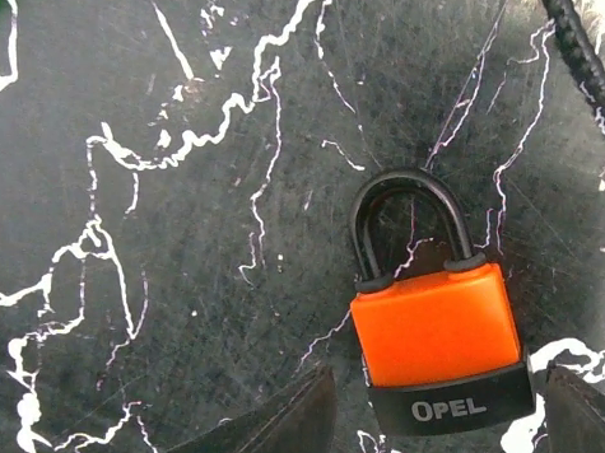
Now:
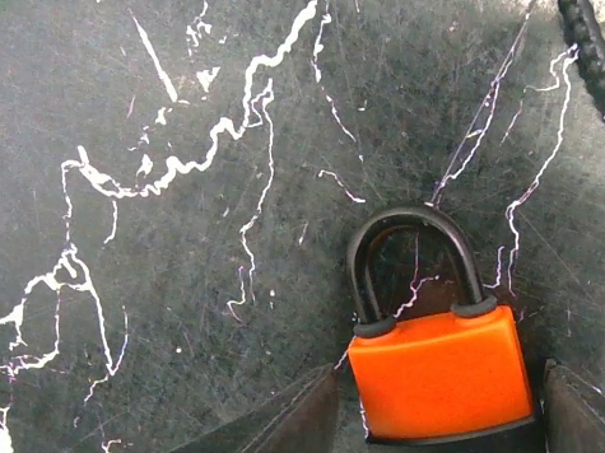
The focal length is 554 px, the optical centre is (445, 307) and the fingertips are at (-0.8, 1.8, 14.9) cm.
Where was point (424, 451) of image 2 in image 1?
[421, 396]
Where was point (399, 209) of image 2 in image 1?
[395, 173]
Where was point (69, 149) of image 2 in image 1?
[94, 126]
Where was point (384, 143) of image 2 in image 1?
[381, 114]
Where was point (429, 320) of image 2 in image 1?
[425, 277]
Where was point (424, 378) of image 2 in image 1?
[421, 327]
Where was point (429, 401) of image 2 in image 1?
[424, 349]
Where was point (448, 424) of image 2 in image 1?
[443, 370]
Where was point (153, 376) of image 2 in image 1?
[170, 339]
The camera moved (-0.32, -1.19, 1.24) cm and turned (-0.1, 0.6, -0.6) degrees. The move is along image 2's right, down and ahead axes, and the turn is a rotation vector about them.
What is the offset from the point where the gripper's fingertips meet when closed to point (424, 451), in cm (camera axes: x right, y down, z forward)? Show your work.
In image 1: (421, 396)
Lens distortion: small
Corrected for the turn = (421, 396) rotated by (0.1, -0.6, 0.6) degrees = (414, 395)
Shift in y = 395 - 451 = -56 px
Pixels from centre = 395 - 307 = 88 px
Depth = (focal length × move down - pixels from centre × move ahead) / shift = (554 × (-1.19) - 88 × 1.24) / (-56) = (-659.26 - 109.12) / (-56) = -768.38 / (-56) = 13.7 cm
Right of the camera = (x - centre x) × depth / focal length = (424 - 445) × 13.7 / 554 = -0.5 cm
Down from the camera = (y - centre y) × depth / focal length = (451 - 307) × 13.7 / 554 = 3.6 cm
Offset = (right, down, depth) - fingertips = (-0.5, 3.6, 13.7) - (-0.8, 1.8, 14.9) = (0.3, 1.8, -1.2) cm
Would closing now pinch that exact spot? yes
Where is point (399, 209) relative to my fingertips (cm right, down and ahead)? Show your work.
In image 1: (395, 173)
Lens distortion: small
Corrected for the turn = (395, 173) rotated by (0.1, -0.6, 0.6) degrees = (391, 171)
Shift in y = 171 - 209 = -38 px
Pixels from centre = 171 - 307 = -136 px
Depth = (focal length × move down - pixels from centre × move ahead) / shift = (554 × (-1.19) - (-136) × 1.24) / (-38) = (-659.26 - (-168.64)) / (-38) = -490.62 / (-38) = 12.9 cm
Right of the camera = (x - centre x) × depth / focal length = (399 - 445) × 12.9 / 554 = -1.1 cm
Down from the camera = (y - centre y) × depth / focal length = (209 - 307) × 12.9 / 554 = -2.3 cm
Offset = (right, down, depth) - fingertips = (-1.1, -2.3, 12.9) - (-0.8, 1.8, 14.9) = (-0.3, -4.1, -2.0) cm
Would closing now pinch that exact spot? no
